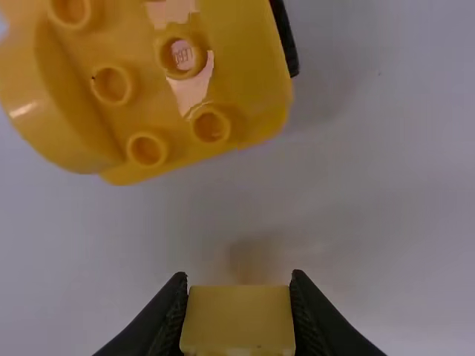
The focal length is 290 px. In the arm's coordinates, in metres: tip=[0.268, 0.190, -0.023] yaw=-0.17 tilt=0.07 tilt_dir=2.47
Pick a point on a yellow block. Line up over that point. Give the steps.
Yellow block: at (245, 320)
Going straight down, the gripper lands at: (240, 288)
Error right in the picture ≈ 0.002 m
Error up in the picture ≈ 0.001 m
Picture right, in the arm's axes = (cos(yaw), sin(yaw)) = (cos(-0.17), sin(-0.17)) = (0.986, -0.169)
Picture up, in the arm's axes = (-sin(yaw), cos(yaw)) = (0.169, 0.986)
Move = error right × picture right + error up × picture up = 0.002 × (0.986, -0.169) + 0.001 × (0.169, 0.986) = (0.002, 0.001) m
New position = tip + move = (0.268, 0.190) + (0.002, 0.001) = (0.270, 0.191) m
Distance to move = √(0.002² + 0.001²) = 0.002 m
Lined up already (within 0.02 m)? 0.002 < 0.02, so yes
